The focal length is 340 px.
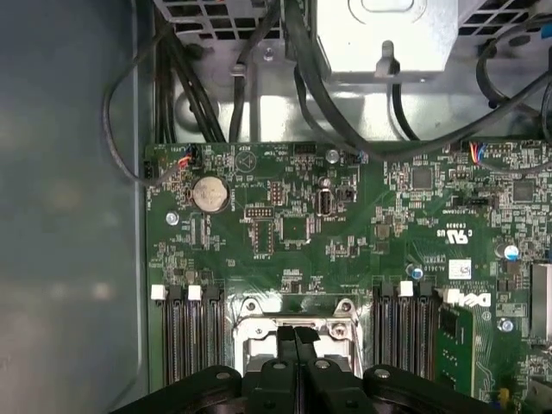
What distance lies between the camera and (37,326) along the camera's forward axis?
4.67 inches

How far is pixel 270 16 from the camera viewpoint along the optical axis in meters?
0.177

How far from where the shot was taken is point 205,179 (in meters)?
0.196

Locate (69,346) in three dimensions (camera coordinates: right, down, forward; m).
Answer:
(-0.082, 0.054, 0.136)

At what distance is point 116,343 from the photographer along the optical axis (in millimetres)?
174

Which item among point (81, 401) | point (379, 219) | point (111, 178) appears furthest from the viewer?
point (379, 219)

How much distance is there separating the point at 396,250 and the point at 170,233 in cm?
13.3

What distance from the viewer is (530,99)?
19.4cm

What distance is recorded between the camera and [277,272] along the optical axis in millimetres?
202

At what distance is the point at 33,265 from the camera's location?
0.382 ft

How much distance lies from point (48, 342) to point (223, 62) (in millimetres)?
177

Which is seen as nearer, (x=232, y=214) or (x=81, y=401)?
(x=81, y=401)

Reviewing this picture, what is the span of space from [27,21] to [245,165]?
0.379 ft

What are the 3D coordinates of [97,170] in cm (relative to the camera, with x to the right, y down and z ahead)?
(-8.2, -1.9, 15.8)

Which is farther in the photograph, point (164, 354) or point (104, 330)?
point (164, 354)

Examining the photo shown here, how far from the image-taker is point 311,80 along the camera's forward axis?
0.133 metres

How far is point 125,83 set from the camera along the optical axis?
183 mm

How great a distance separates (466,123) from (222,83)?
154 mm

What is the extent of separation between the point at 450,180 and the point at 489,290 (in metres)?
0.068

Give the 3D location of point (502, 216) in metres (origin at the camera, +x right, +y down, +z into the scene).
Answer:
(0.133, 0.004, 0.197)

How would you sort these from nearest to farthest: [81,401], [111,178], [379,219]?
[81,401]
[111,178]
[379,219]
